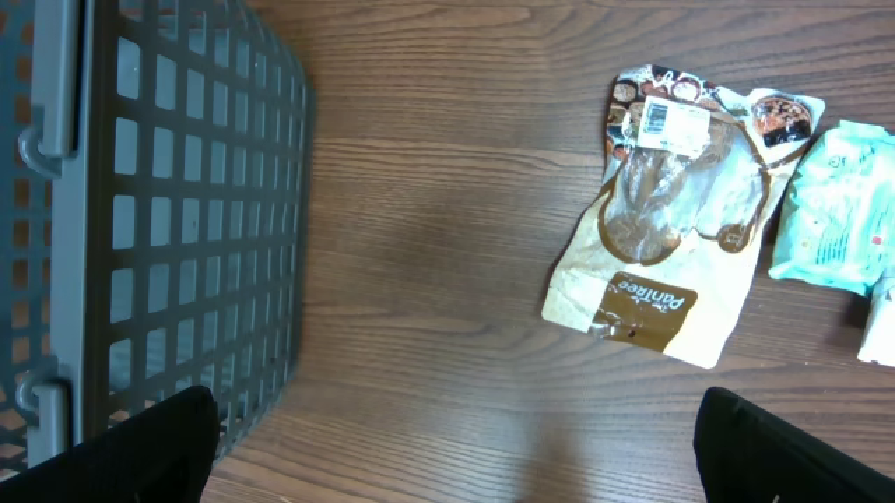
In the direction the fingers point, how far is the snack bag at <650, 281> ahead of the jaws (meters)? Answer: 0.252 m.
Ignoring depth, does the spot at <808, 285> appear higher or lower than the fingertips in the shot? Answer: In the shot, the spot at <808, 285> appears higher than the fingertips.
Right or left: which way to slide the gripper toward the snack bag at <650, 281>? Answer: The answer is right.
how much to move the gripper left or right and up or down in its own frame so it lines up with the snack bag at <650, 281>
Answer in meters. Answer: In the gripper frame, pointing the fingers straight at the snack bag at <650, 281> calls for a shift of 0.165 m to the right and 0.111 m down.
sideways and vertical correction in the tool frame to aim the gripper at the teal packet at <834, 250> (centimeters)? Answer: The gripper should go 28.9 cm to the right and 7.5 cm down.
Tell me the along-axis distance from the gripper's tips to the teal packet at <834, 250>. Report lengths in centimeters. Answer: It's 23.4 cm.
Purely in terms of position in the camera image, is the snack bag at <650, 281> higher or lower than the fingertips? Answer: In the camera image, the snack bag at <650, 281> appears higher than the fingertips.
